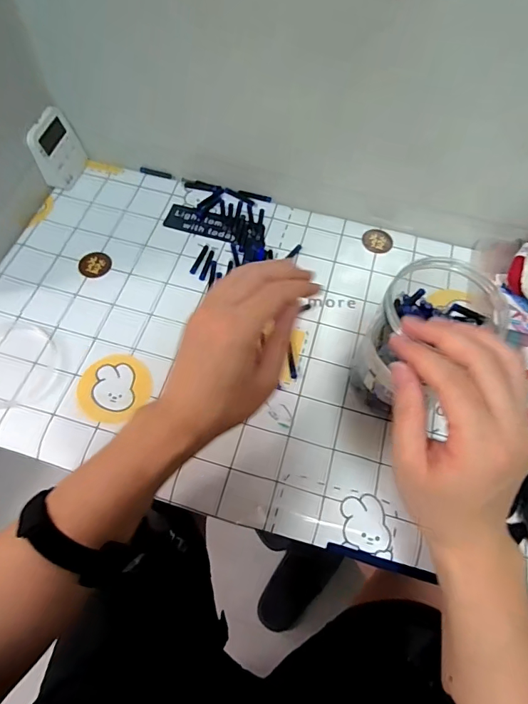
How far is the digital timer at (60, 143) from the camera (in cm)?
58.3
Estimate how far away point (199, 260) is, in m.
0.552
